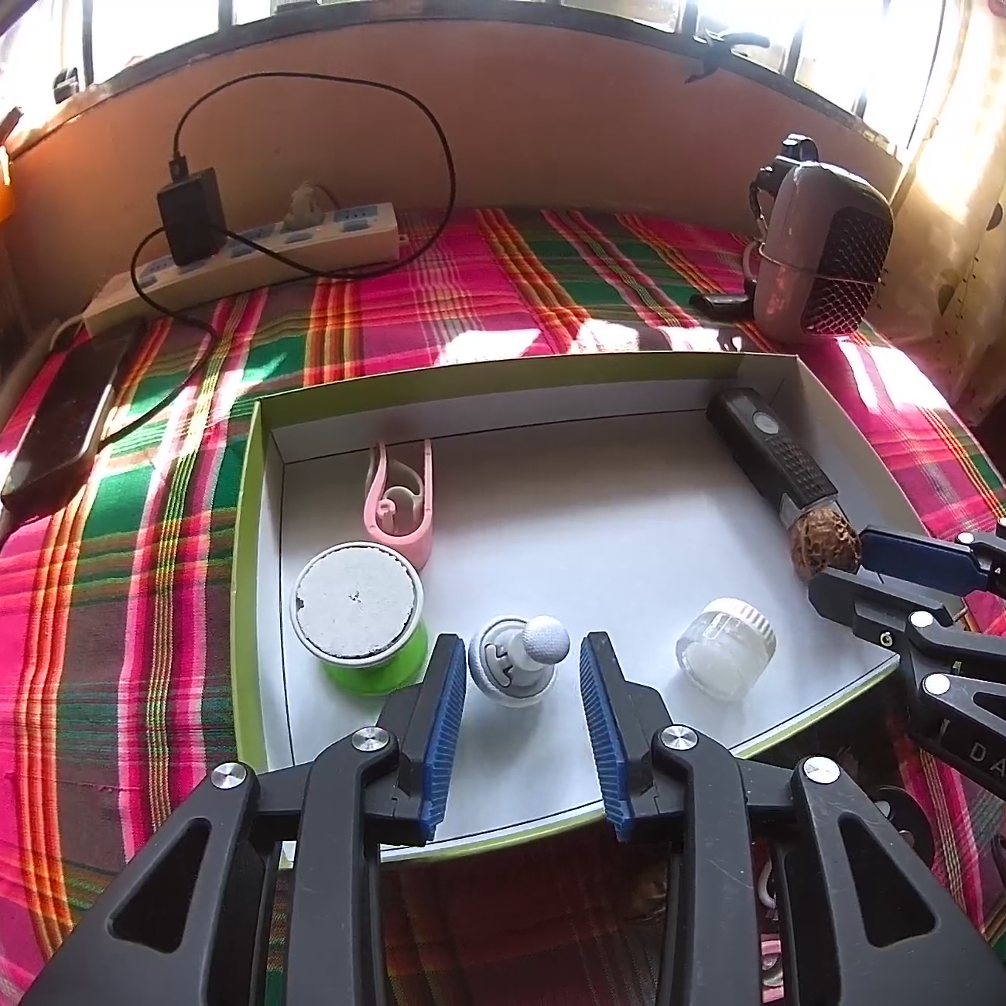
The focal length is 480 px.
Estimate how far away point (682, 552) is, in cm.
16.7
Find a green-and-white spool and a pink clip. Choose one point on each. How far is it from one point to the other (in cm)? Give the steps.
Green-and-white spool: at (355, 609), depth ~ 11.0 cm
Pink clip: at (398, 514), depth ~ 15.0 cm
Difference across the image ~ 2.4 cm
Depth difference = 15.0 - 11.0 = 4.0 cm
Total distance = sqrt(difference across the image**2 + depth difference**2) = sqrt(2.4**2 + 4.0**2) = 4.7 cm
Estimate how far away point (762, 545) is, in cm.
17.3
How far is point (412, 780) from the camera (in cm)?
7.2
